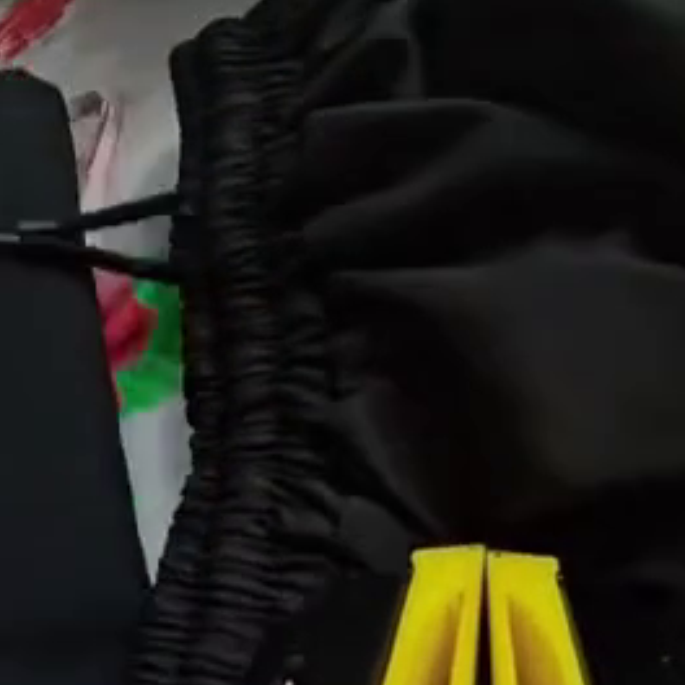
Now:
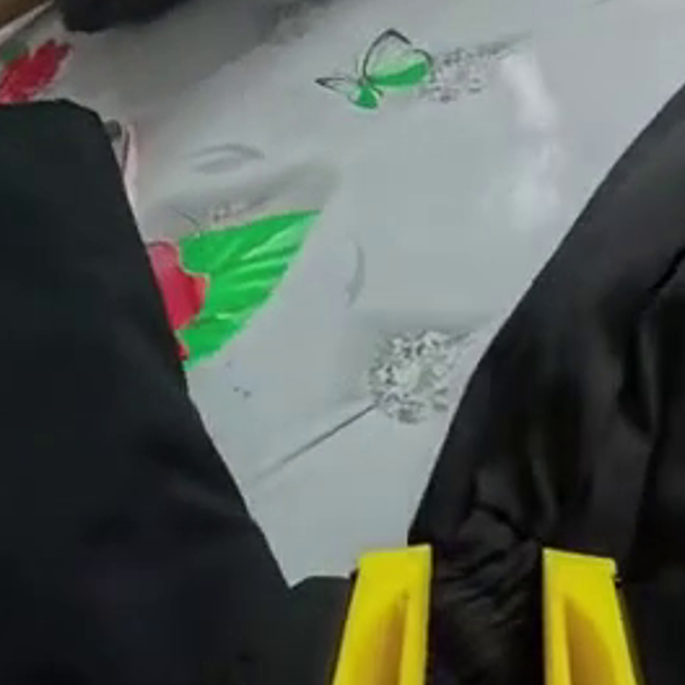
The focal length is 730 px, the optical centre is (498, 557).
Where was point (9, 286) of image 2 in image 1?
out of view
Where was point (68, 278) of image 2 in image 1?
out of view
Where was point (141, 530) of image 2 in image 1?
[24, 647]
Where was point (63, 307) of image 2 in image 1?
out of view
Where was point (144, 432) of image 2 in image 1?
[41, 519]
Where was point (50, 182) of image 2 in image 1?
out of view
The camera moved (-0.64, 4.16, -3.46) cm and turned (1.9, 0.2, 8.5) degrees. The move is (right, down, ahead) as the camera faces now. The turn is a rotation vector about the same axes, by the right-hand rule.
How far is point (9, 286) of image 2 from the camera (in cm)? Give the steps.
Same point in image 1: out of view, so can't triangulate
Depth ≈ 16.4 cm
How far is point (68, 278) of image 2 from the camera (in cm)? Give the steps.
Same point in image 1: out of view, so can't triangulate
Depth ≈ 17.1 cm
